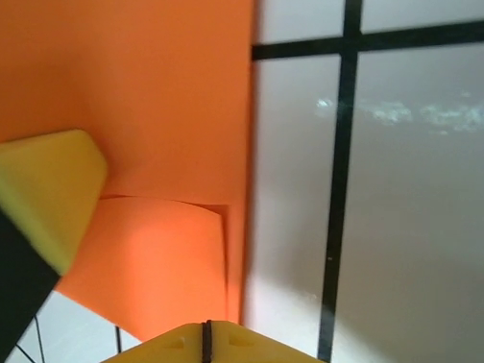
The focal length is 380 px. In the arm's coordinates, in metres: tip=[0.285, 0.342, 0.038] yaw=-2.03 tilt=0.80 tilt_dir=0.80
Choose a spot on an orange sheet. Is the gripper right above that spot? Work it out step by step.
Orange sheet: pixel (128, 56)
Going straight down, the gripper lands at: (268, 305)
Gap right in the image: about -0.040 m
Gap up in the image: about 0.072 m
Image right, in the arm's axes = (cos(yaw), sin(yaw)) = (cos(-2.03), sin(-2.03)) = (-0.443, -0.896)
Image up, in the arm's axes = (-sin(yaw), cos(yaw)) = (0.896, -0.443)
Move = gap right * image right + gap up * image up = -0.040 * (-0.443, -0.896) + 0.072 * (0.896, -0.443) = (0.082, 0.004) m
Goal = tip + move = (0.285, 0.342) + (0.082, 0.004) = (0.367, 0.346) m
Length of the move = sqrt(0.082^2 + 0.004^2) = 0.082 m
Lined up (within 0.02 m)? 0.082 >= 0.02, so no
